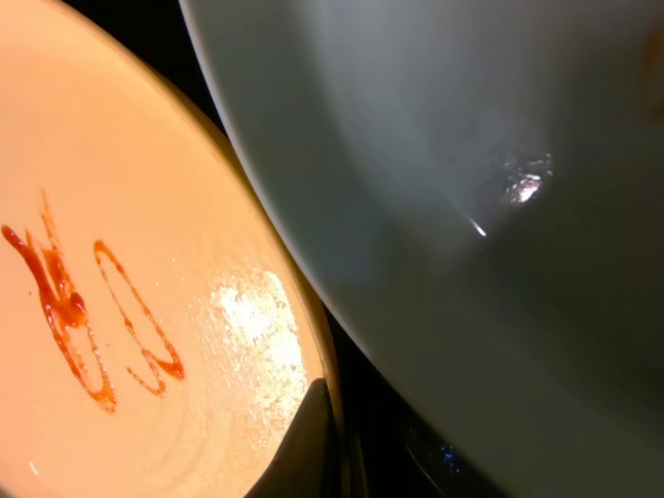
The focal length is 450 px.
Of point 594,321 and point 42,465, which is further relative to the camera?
point 42,465

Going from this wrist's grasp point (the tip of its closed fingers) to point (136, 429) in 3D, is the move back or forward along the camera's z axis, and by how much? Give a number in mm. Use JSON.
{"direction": "forward", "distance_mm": 28}

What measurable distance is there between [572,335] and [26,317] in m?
0.136

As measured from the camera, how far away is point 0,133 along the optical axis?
0.359 ft

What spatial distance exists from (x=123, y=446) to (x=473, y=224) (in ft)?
0.376

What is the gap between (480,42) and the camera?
0.214ft

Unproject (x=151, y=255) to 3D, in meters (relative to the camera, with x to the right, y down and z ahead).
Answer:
(-0.041, 0.001, 0.102)

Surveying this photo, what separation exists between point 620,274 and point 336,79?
0.175 feet

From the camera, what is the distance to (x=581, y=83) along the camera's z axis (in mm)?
62

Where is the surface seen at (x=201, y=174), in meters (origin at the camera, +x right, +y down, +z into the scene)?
(-0.027, -0.015, 0.092)

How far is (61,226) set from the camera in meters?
0.110

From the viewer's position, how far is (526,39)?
6.2 centimetres

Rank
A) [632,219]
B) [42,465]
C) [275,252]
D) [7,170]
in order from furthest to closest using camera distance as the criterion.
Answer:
[42,465], [7,170], [275,252], [632,219]

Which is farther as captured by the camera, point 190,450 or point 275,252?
point 190,450

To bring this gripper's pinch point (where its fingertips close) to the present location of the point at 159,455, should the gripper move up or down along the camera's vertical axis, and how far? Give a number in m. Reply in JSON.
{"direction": "down", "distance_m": 0.022}

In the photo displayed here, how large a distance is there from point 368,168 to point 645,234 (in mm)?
42

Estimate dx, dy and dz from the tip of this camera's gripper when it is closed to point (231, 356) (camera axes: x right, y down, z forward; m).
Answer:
(-0.022, -0.010, 0.007)

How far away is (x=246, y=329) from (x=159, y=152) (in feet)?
0.138

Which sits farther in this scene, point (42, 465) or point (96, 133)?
point (42, 465)

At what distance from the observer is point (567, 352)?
0.074 metres

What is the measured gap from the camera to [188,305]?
0.337 feet

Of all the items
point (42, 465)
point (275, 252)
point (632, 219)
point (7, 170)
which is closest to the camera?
point (632, 219)

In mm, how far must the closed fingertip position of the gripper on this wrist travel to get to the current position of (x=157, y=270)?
50

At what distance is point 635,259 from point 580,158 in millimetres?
17

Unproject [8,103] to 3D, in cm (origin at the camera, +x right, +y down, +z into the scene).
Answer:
(-7.8, -3.5, 10.6)

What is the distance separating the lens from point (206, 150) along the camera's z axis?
8.9cm

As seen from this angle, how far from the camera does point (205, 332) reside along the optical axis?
0.103 m
